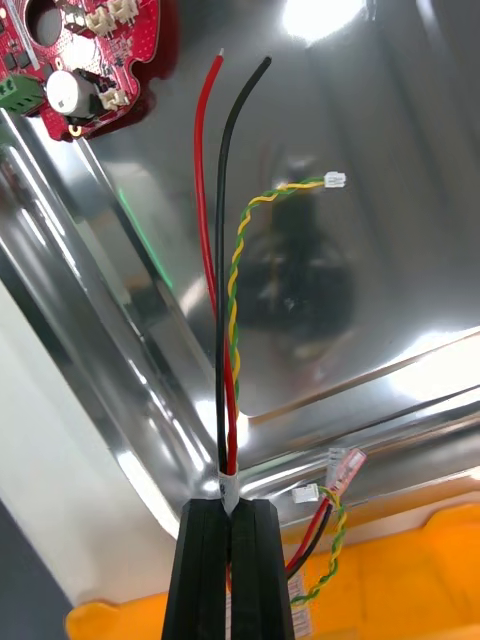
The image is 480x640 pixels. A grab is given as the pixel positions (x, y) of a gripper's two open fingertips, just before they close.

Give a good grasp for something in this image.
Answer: [[191, 158], [259, 166]]

